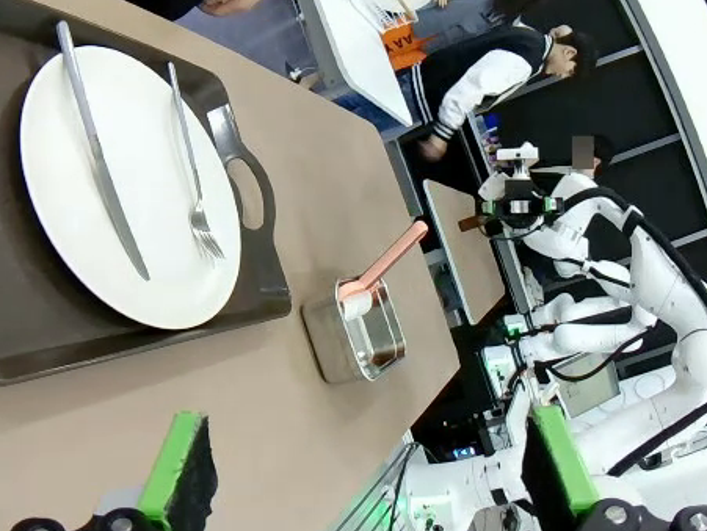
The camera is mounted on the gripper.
Does pixel (85, 204) appear closer to the camera than pixel (662, 497) in this picture? Return a boolean.
=> true
Does pixel (279, 173) appear closer to the camera than pixel (679, 63) in this picture? Return a boolean.
=> true
Does pixel (143, 155) appear closer to the camera than pixel (68, 372) in this picture? Return a boolean.
=> false
Distance, pixel (68, 372) to pixel (679, 63), in mm?
=> 4729 millimeters
how far is it pixel (279, 173) to pixel (284, 335)
I need it in mm.
=> 233 millimeters
How much distance separates the camera from pixel (284, 335), in mm?
=> 622 millimeters
